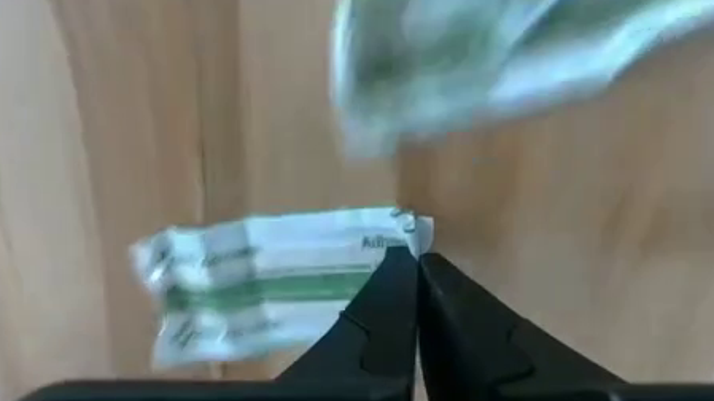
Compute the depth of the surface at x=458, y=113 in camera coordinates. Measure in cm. 10.2 centimetres
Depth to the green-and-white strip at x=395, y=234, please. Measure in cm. 11.0 centimetres
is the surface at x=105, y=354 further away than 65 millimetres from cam yep
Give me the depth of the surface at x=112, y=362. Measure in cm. 12.7 centimetres
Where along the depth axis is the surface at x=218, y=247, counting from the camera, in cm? 11.5 centimetres
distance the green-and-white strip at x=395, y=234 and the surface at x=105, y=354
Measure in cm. 7.7 centimetres
